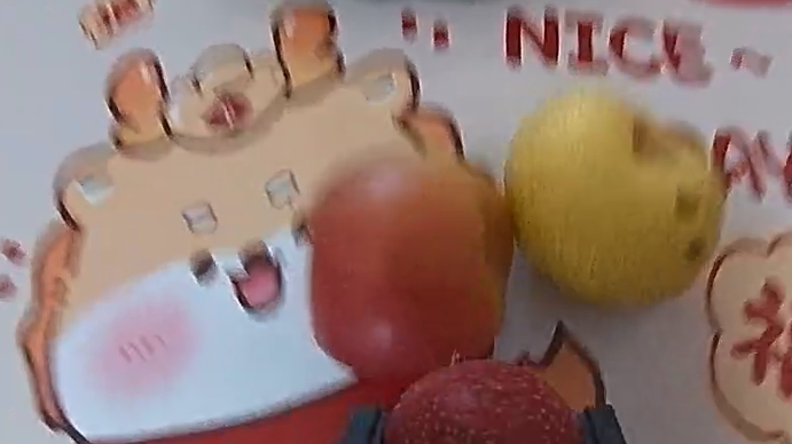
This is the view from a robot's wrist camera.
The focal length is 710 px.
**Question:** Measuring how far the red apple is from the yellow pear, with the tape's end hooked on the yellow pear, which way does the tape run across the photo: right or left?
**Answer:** left

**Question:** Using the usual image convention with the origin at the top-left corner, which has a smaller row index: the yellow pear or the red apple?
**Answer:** the yellow pear

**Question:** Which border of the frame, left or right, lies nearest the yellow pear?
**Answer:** right

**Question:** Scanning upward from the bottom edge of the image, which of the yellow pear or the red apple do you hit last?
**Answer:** the yellow pear

